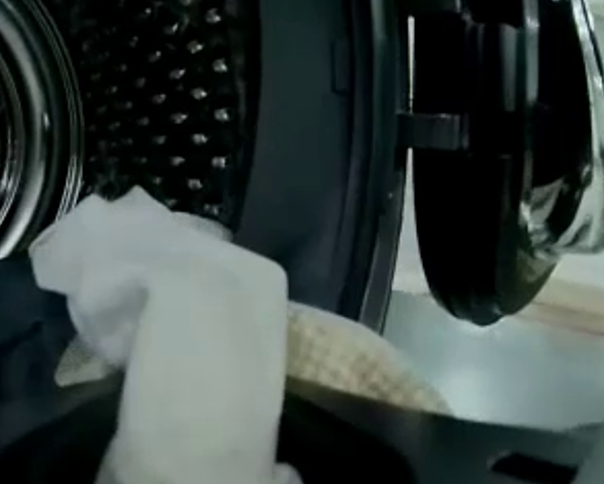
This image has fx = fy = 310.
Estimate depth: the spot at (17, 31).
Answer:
About 24.1cm.
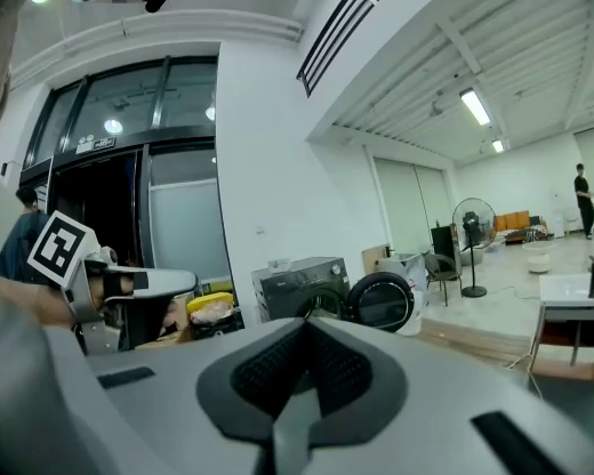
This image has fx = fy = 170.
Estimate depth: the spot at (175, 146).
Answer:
About 183.9cm.
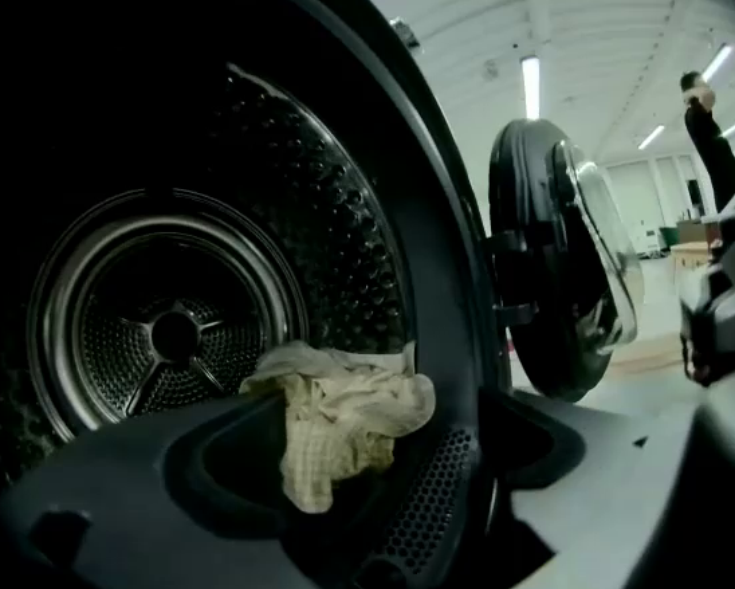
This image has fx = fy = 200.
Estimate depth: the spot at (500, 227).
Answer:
About 16.0cm.
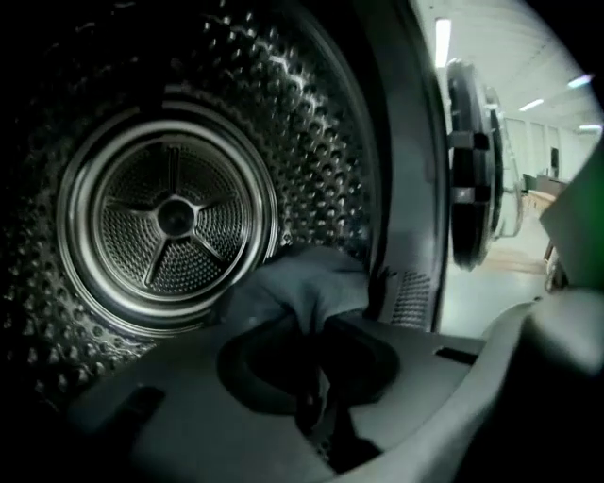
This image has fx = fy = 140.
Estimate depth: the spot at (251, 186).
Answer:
About 40.3cm.
